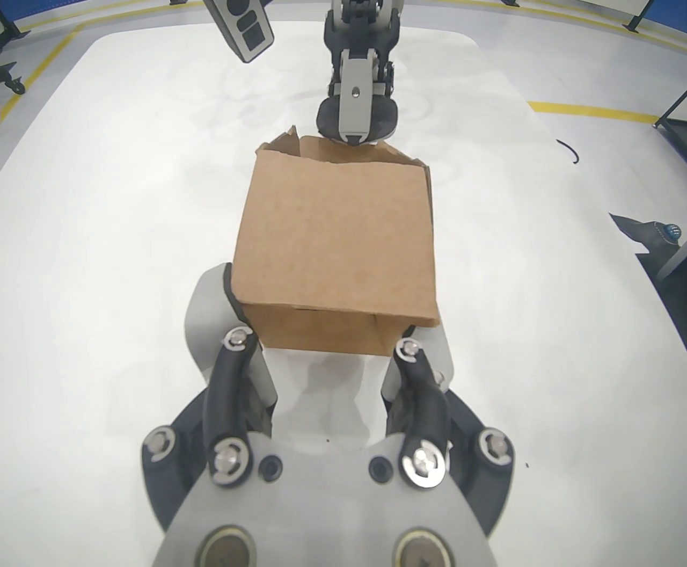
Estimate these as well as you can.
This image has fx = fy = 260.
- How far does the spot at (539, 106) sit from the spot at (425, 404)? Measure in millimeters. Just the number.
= 2004
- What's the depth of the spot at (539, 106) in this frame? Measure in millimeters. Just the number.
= 1333
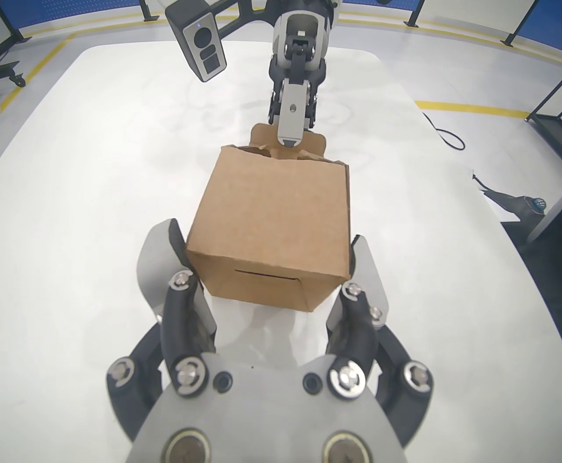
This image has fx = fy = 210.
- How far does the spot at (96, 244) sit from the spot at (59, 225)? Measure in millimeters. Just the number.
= 49
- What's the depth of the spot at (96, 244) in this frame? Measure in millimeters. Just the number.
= 181
